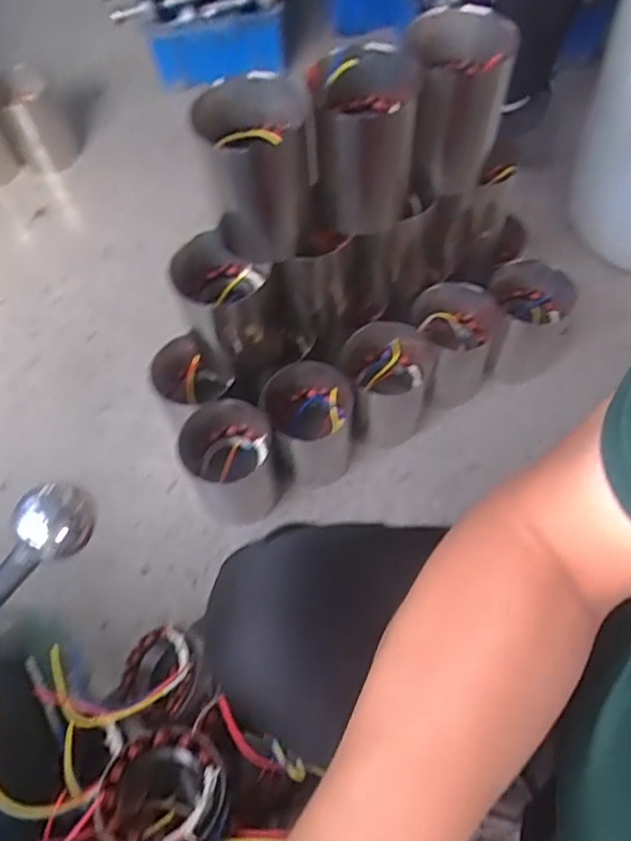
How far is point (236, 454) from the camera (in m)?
0.836
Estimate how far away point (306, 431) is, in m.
0.864
